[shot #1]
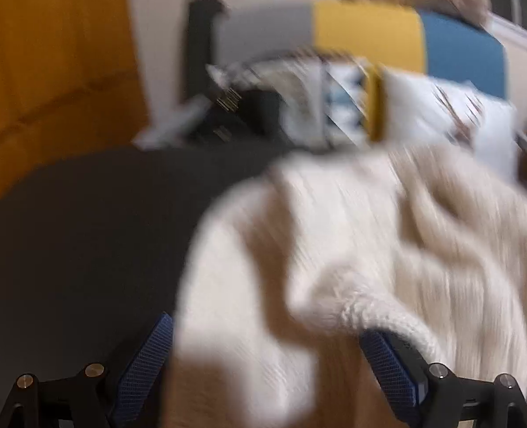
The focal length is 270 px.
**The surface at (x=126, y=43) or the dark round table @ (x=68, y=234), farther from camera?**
The surface at (x=126, y=43)

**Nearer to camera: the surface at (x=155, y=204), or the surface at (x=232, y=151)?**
The surface at (x=155, y=204)

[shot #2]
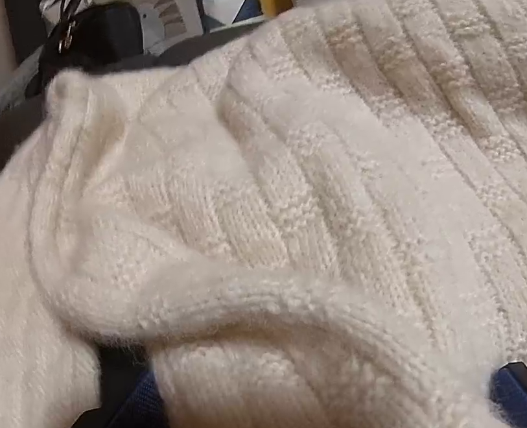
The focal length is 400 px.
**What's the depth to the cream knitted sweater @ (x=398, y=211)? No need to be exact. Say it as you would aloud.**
Five inches

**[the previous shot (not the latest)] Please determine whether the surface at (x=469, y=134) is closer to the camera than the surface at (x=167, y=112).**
Yes

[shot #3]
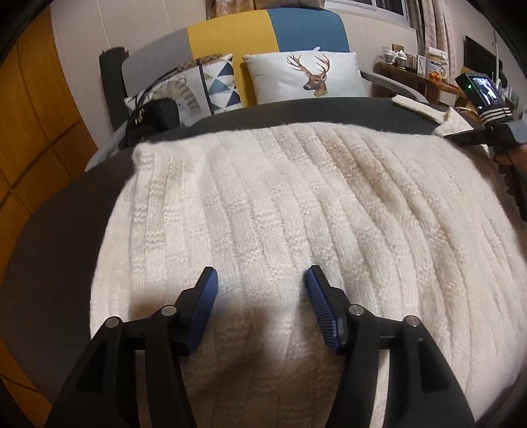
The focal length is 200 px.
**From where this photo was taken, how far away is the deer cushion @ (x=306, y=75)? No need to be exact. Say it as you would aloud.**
Twenty-five inches

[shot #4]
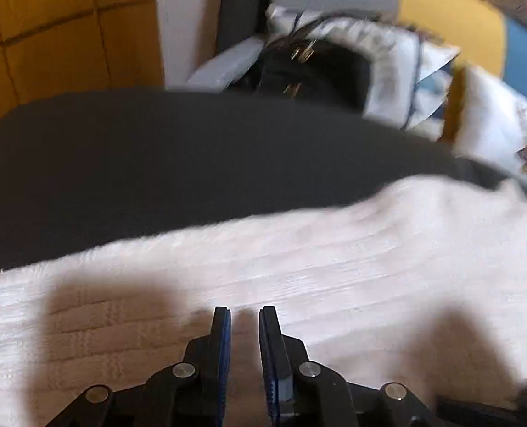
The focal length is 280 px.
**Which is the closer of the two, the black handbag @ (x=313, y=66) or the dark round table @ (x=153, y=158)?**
The dark round table

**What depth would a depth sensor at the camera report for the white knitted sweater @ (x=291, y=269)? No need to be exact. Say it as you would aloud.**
Six inches

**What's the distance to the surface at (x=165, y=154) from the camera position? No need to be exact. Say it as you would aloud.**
Ten inches

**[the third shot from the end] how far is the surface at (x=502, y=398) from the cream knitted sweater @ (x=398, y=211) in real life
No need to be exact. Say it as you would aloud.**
Three inches

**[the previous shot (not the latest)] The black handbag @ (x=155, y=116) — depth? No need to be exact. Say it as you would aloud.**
Twenty-three inches

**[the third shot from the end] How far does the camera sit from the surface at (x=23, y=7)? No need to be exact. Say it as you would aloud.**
Thirty-four inches

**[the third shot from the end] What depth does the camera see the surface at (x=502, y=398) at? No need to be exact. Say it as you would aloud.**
Three inches

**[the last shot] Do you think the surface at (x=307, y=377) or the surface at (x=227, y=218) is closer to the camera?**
The surface at (x=307, y=377)

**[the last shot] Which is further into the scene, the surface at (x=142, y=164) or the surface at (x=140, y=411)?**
The surface at (x=142, y=164)

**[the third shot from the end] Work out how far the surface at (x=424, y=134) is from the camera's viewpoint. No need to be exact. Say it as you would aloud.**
Six inches

